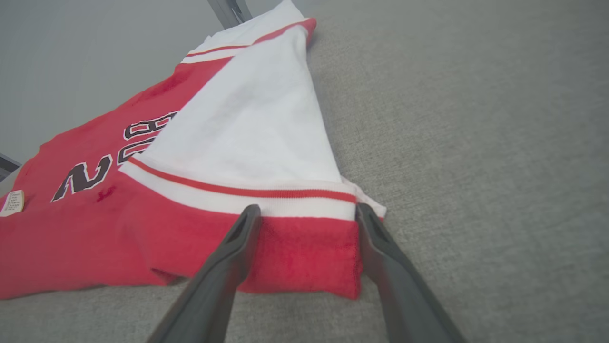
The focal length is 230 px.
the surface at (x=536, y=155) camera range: 9.0 cm
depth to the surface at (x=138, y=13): 50.0 cm
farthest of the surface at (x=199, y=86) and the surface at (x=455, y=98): the surface at (x=199, y=86)
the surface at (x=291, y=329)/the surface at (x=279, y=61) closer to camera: the surface at (x=291, y=329)
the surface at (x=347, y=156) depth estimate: 11.9 cm
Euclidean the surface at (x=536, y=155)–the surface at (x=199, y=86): 24.3 cm
